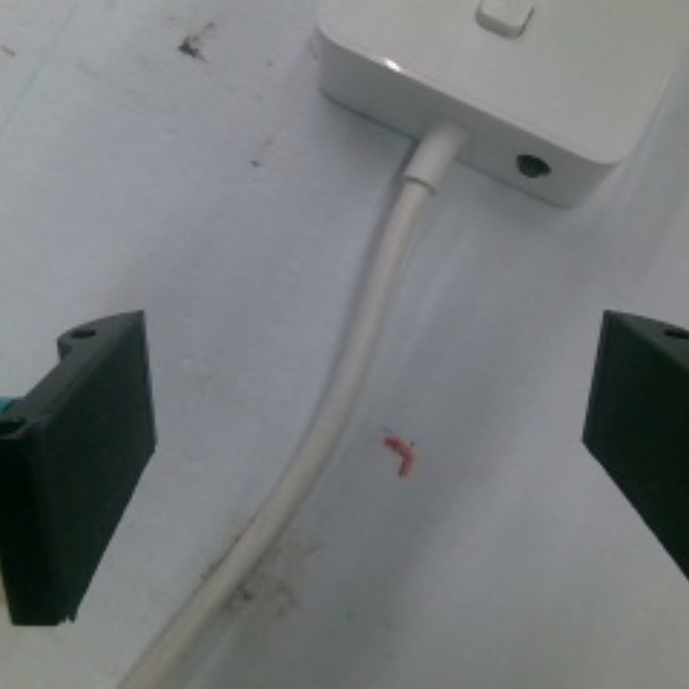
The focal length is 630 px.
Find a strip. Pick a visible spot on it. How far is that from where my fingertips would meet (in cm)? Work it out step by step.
Where the fingertips would meet: pixel (369, 386), depth ≈ 11.4 cm
Strip: pixel (512, 78), depth ≈ 15.1 cm
Ahead = object depth − fingertip depth = 15.1 − 11.4 = 3.7 cm
Right of the fingertips ≈ 3.8 cm
Down from the fingertips ≈ -7.2 cm
Total distance = √(ahead² + right² + down²) = √(3.7² + 3.8² + (-7.2)²) = 8.9 cm
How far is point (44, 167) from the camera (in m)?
0.19
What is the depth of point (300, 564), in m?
0.17
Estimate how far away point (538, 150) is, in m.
0.15
